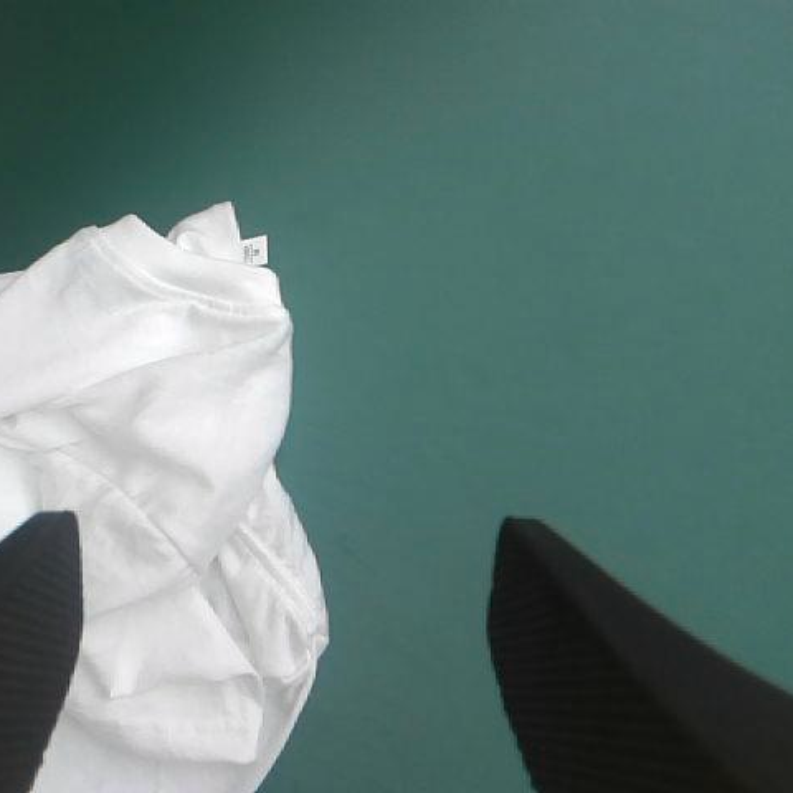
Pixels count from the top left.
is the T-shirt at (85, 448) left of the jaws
yes
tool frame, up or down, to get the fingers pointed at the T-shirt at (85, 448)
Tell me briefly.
Go down.
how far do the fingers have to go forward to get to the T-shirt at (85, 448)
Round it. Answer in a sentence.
Moving straight along its axis, the tool tip reaches the level of the T-shirt at (85, 448) after 21 cm.
